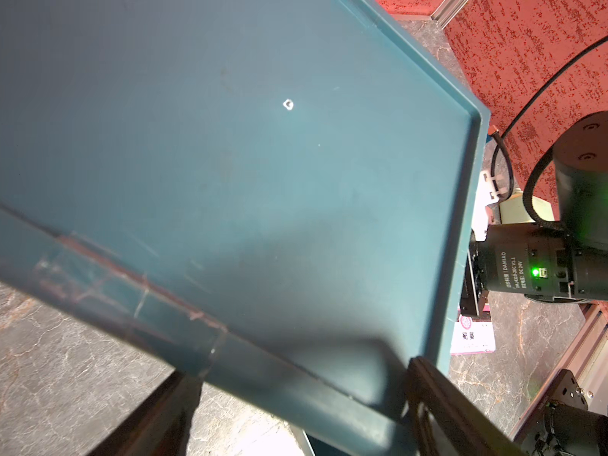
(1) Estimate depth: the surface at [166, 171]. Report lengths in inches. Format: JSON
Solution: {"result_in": 3}
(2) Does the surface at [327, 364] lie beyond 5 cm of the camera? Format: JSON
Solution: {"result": true}
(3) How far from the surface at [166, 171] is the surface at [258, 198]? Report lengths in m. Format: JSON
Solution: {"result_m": 0.03}
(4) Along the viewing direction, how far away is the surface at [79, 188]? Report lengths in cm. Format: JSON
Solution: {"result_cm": 7}
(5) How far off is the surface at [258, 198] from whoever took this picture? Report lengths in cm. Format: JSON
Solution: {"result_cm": 9}
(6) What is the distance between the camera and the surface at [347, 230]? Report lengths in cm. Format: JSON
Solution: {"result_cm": 11}
